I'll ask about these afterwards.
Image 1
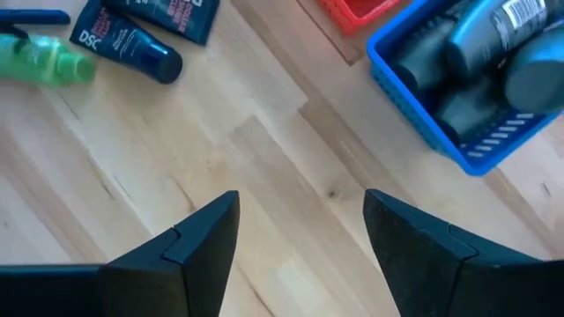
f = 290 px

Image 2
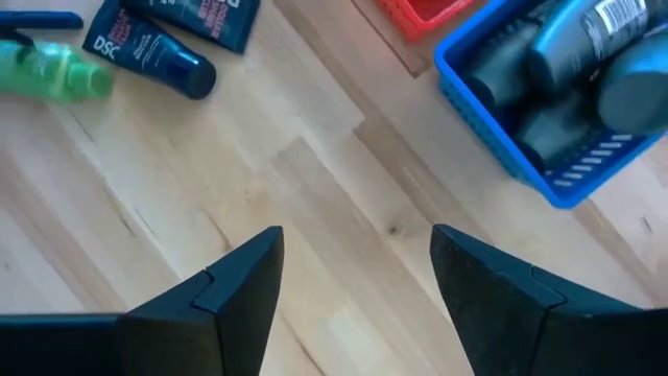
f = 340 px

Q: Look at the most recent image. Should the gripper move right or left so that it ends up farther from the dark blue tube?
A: right
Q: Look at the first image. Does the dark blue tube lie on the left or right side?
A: left
